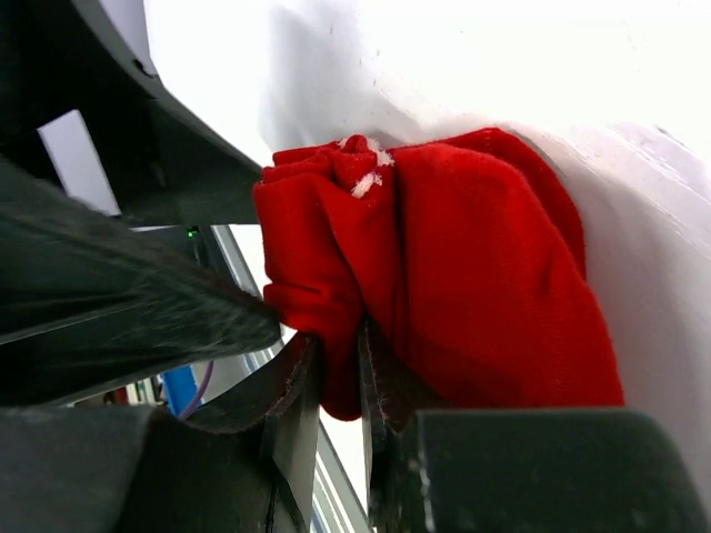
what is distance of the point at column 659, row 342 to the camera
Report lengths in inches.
Maybe 3.0 inches.
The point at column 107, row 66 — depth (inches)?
The camera is 5.9 inches from the point at column 107, row 66.
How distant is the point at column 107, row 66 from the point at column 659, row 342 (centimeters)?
I'd say 17.8 centimeters.
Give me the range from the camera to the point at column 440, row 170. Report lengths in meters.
Around 0.105 meters.
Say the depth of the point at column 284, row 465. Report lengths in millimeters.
Approximately 70 millimeters.
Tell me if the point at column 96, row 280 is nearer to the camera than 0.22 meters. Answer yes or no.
Yes
